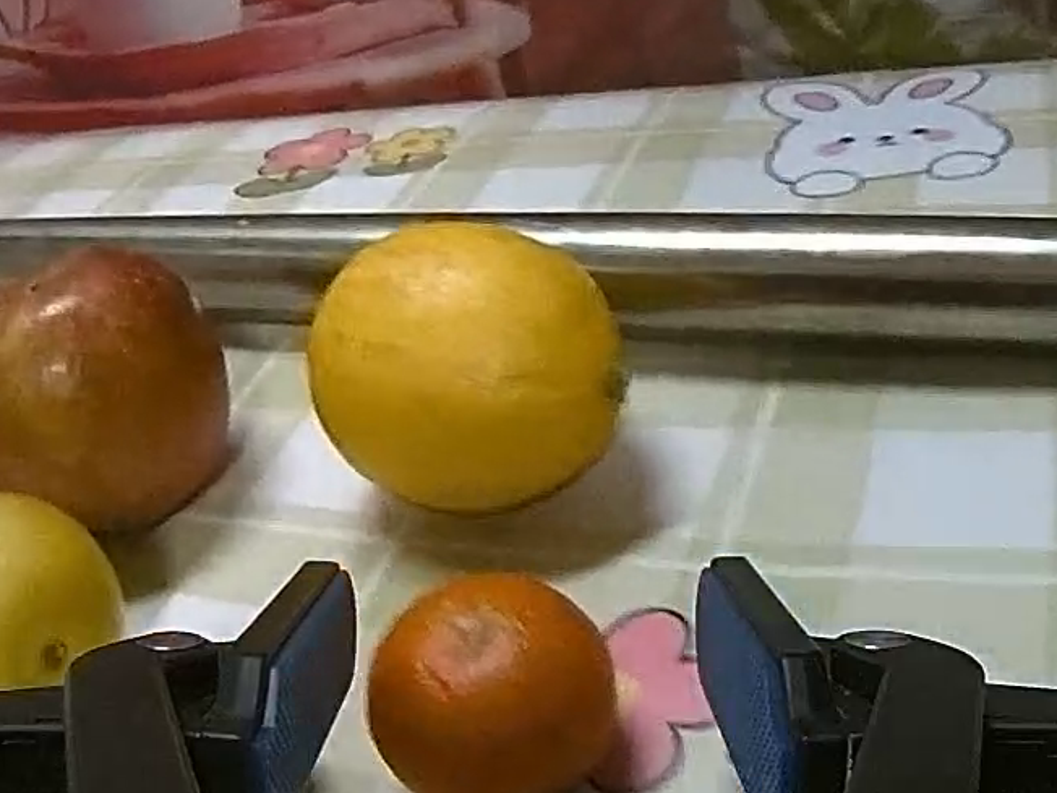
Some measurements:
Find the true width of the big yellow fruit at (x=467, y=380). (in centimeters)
Approximately 5.9 centimeters.
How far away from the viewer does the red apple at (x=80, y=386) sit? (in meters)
Approximately 0.231 meters.
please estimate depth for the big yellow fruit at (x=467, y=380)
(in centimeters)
Approximately 21.3 centimeters.
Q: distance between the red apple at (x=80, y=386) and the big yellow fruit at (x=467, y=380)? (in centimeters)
Approximately 8.1 centimeters.
